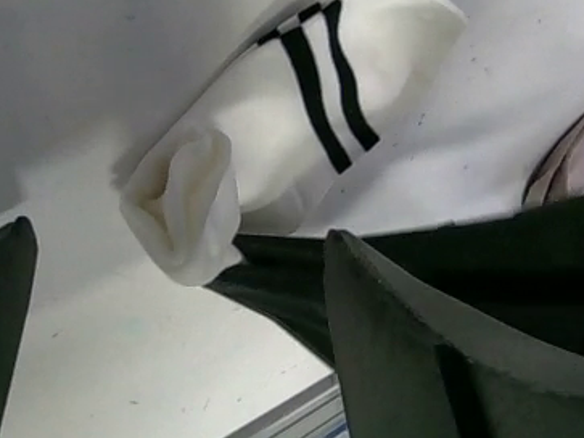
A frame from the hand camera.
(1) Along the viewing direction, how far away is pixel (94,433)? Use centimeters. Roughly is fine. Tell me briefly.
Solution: Seen from the camera, pixel (94,433) lies at a depth of 25 centimeters.
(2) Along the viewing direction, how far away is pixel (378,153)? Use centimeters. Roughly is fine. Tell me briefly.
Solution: Seen from the camera, pixel (378,153) lies at a depth of 27 centimeters.
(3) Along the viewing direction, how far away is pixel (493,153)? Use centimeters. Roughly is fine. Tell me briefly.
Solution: Seen from the camera, pixel (493,153) lies at a depth of 35 centimeters.
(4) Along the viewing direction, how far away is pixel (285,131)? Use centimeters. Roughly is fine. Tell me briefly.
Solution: Seen from the camera, pixel (285,131) lies at a depth of 21 centimeters.
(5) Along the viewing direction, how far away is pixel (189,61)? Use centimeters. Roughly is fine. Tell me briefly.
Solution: Seen from the camera, pixel (189,61) lies at a depth of 16 centimeters.
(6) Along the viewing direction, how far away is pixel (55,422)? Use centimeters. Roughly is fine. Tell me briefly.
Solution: Seen from the camera, pixel (55,422) lies at a depth of 22 centimeters.
